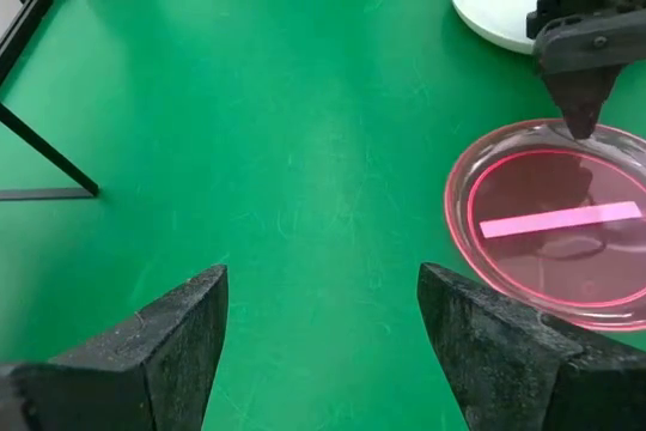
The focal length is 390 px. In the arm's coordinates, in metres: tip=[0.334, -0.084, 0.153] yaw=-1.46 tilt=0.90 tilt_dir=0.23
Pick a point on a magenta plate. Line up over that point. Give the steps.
Magenta plate: pixel (562, 228)
Spot straight below the gripper: (345, 378)
Gap right in the image ≈ 0.155 m
Gap up in the image ≈ 0.089 m
Image right, in the arm's axes = (cos(yaw), sin(yaw)) = (cos(-1.46), sin(-1.46)) = (0.111, -0.994)
Image up, in the arm's axes = (-sin(yaw), cos(yaw)) = (0.994, 0.111)
Move = gap right * image right + gap up * image up = 0.155 * (0.111, -0.994) + 0.089 * (0.994, 0.111) = (0.106, -0.144) m
New position = tip + move = (0.334, -0.084) + (0.106, -0.144) = (0.440, -0.228) m
Length of the move = sqrt(0.106^2 + (-0.144)^2) = 0.179 m
Already lined up (within 0.02 m)? 0.179 >= 0.02, so no
